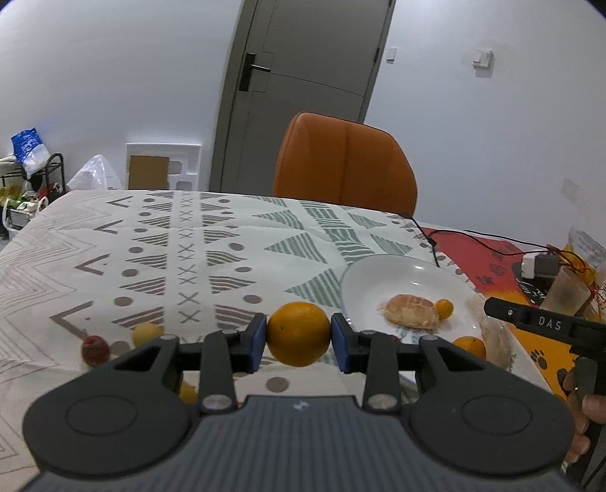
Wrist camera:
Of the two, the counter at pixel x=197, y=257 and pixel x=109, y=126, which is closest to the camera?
The counter at pixel x=197, y=257.

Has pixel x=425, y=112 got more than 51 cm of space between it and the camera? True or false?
True.

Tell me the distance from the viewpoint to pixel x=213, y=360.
7.9 cm.

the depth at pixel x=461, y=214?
98.5 cm.

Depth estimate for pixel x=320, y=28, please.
124.6 cm.

